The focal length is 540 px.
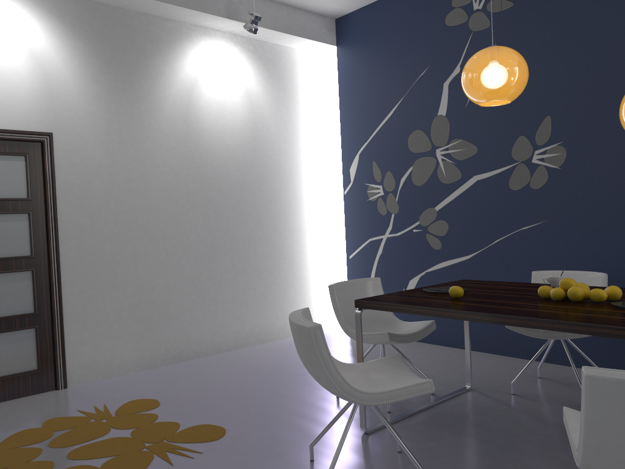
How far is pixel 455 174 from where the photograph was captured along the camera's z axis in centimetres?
500

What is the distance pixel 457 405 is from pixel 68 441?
243 cm

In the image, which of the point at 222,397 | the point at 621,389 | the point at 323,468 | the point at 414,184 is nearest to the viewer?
the point at 621,389

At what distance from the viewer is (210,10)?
16.4 ft

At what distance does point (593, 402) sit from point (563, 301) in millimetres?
1340

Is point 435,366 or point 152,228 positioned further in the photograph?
point 152,228

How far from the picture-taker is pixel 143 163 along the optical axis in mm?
4842

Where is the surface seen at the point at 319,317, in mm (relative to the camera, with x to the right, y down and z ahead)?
(81, 952, 6228)

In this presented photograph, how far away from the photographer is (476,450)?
285 cm

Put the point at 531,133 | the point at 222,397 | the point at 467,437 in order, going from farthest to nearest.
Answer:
the point at 531,133 → the point at 222,397 → the point at 467,437

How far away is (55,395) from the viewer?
4.20 metres

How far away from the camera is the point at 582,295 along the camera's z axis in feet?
8.70

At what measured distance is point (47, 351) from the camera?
4.31m

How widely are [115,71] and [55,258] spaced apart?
168cm

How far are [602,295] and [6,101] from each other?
167 inches

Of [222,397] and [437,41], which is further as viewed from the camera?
[437,41]

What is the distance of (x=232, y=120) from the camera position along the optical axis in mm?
5478

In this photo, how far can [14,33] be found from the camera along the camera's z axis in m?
4.17

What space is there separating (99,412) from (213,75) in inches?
128

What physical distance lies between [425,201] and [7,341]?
3.78m

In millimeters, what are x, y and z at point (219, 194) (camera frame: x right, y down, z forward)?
(-922, -396, 5364)

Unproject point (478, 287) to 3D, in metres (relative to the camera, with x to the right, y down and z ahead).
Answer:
(1.04, 0.33, 3.39)

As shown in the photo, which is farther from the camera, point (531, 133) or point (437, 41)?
point (437, 41)
